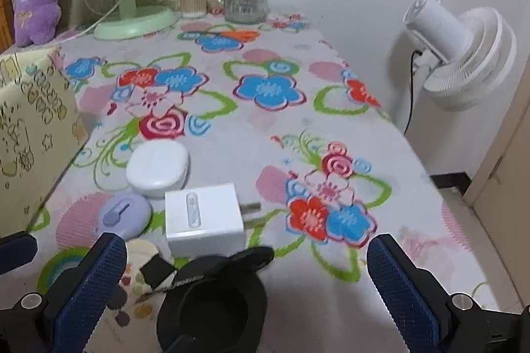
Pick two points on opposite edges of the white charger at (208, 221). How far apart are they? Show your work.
Real size ≈ 4.5 cm
Opposite edges: (165, 227), (241, 217)
Size in pixels = √((241 - 165)² + (227 - 217)²) = 77 px
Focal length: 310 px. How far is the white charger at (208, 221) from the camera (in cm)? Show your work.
Depth = focal length · real size / size in pixels = 310 · 4.5 / 77 = 18.1 cm
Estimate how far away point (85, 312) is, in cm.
7.3
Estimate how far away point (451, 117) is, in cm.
90.9
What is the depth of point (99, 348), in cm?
12.2
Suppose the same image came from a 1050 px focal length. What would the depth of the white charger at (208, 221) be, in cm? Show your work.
Depth = focal length · real size / size in pixels = 1050 · 4.5 / 77 = 61.4 cm
